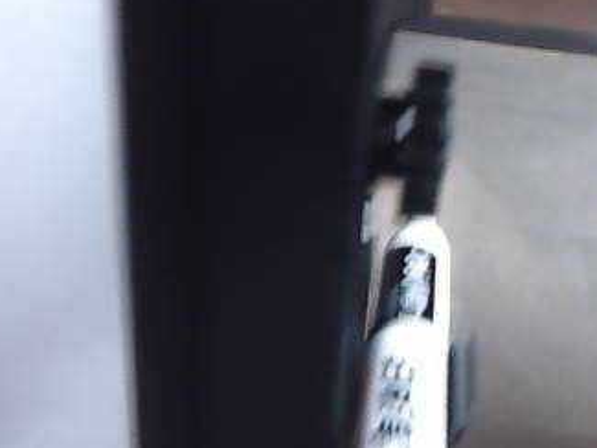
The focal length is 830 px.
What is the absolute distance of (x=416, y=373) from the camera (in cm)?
14.3

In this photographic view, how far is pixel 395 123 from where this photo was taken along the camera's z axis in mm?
116

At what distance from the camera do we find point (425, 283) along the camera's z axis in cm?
16.1

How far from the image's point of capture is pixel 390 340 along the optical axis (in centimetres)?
14.8

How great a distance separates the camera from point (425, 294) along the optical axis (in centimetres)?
15.9

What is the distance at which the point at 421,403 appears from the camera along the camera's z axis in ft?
0.45
